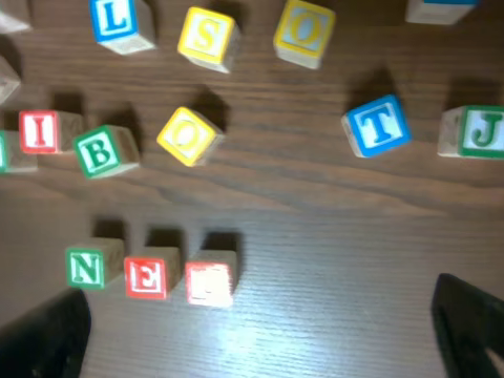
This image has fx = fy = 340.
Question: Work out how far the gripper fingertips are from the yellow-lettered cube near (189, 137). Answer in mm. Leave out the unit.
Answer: 153

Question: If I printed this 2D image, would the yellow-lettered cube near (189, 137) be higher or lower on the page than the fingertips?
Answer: higher

